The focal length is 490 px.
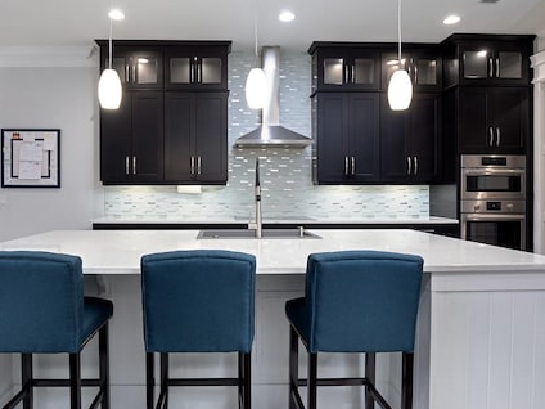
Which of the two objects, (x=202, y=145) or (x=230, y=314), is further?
(x=202, y=145)

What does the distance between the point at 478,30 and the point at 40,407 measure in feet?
16.1

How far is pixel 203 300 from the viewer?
176cm

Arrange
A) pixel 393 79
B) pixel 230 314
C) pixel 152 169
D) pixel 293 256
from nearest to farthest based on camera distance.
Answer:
pixel 230 314, pixel 293 256, pixel 393 79, pixel 152 169

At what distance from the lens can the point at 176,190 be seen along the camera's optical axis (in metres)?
5.39

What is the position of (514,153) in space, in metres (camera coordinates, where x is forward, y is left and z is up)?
(5.14, -2.44, 0.51)

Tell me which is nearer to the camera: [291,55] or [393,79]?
[393,79]

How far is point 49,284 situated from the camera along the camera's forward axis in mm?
1699

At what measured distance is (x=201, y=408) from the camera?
7.84 ft

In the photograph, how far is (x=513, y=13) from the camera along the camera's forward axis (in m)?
4.51

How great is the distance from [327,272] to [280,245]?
32.1 inches

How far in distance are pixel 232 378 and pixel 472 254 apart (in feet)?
4.08

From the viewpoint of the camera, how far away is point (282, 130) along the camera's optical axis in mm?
5047

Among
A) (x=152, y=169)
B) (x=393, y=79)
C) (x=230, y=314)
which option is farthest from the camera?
(x=152, y=169)

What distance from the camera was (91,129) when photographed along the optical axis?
523 cm

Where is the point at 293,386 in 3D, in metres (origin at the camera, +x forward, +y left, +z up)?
(2.18, -0.09, -0.81)

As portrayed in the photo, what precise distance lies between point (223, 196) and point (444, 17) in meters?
2.78

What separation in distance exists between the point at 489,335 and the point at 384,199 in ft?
11.9

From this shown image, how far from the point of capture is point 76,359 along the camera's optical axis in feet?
5.86

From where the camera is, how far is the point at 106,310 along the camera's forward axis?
2102 mm

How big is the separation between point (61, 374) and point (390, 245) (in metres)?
1.76

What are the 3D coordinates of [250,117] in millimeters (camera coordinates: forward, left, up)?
(5467, 258, 966)

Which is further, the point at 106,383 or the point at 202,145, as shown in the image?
the point at 202,145
